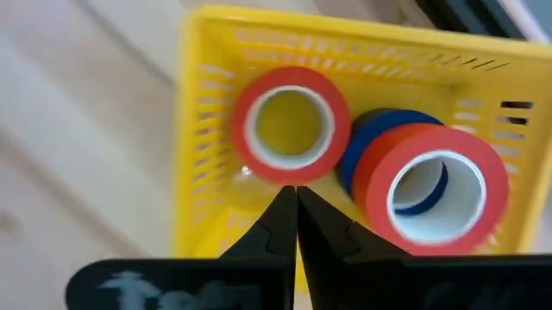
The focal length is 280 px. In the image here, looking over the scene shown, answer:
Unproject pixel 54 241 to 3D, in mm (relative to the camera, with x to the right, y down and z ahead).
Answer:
(-150, 59, 189)

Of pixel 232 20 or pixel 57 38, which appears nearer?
pixel 232 20

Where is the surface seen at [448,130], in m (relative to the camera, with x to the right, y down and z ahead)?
(0.076, -0.010, 0.121)

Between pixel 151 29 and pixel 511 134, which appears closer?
pixel 511 134

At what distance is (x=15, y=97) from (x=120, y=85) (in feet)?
0.217

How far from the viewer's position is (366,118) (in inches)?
6.14

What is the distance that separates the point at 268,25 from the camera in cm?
10.5

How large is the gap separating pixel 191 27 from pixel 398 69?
10.4 centimetres

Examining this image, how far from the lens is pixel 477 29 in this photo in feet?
0.499

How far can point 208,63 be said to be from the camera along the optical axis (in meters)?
0.121

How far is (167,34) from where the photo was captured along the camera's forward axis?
6.47 inches

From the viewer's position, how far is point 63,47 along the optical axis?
16.6cm

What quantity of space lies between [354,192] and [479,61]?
0.259ft

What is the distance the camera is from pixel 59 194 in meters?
0.183

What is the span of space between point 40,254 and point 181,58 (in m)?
0.166

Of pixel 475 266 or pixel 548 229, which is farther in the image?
pixel 548 229

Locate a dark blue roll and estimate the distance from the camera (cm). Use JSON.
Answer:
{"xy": [380, 129], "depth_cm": 14.3}

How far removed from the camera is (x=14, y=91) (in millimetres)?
171
